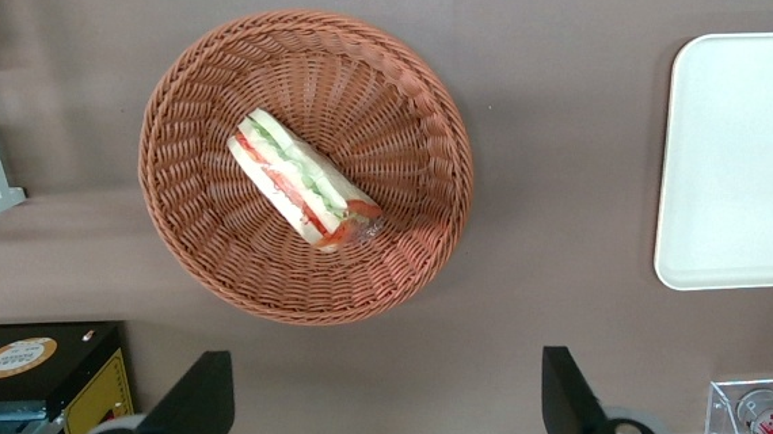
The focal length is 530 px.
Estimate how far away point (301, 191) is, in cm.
42.1
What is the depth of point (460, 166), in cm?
46.9
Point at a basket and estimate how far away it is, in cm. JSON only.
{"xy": [256, 299], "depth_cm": 50.5}
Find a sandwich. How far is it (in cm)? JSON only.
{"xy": [304, 181], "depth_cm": 42.5}
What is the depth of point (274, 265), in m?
0.54
